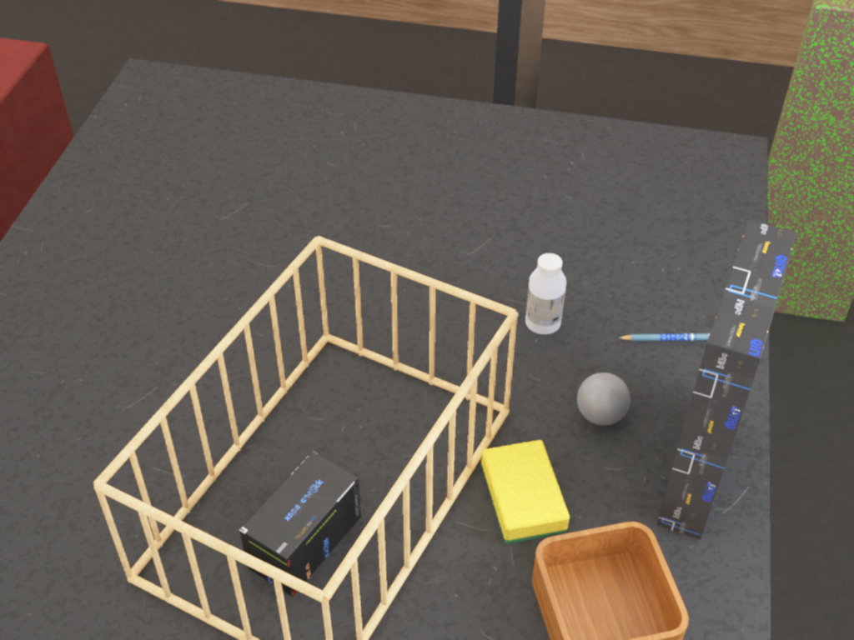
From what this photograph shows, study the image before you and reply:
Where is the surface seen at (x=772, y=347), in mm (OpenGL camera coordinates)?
(830, -67, -2675)

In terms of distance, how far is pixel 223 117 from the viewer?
179.4 centimetres

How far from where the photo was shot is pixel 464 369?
4.666 ft

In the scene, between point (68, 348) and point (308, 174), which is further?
point (308, 174)

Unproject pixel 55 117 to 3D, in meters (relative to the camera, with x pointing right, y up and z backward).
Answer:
(-0.814, 0.443, -2.440)

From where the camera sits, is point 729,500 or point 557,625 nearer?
point 557,625

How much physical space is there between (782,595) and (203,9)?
263.3 centimetres

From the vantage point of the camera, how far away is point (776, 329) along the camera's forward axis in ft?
8.914

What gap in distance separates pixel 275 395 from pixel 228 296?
202 mm

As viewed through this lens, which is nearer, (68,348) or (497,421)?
(497,421)

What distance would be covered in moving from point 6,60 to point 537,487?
162.5cm

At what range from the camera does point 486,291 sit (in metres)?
1.521

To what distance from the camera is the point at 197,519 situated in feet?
4.145

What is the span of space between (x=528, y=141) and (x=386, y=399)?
570 mm

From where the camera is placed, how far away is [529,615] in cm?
118.2

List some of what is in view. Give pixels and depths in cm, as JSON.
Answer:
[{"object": "box", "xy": [725, 377], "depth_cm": 106.1}, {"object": "ball", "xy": [603, 398], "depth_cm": 131.7}]

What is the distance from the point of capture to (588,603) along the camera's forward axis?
1189mm

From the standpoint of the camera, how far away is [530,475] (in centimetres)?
127.1
